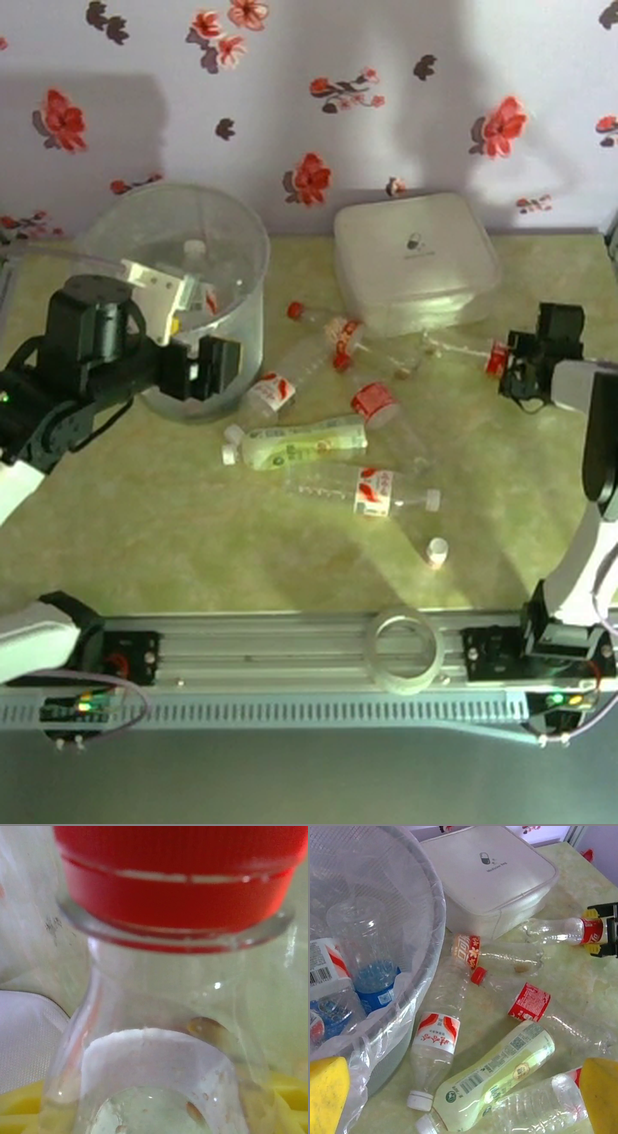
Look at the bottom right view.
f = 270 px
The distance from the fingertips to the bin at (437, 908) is 4.9 inches.
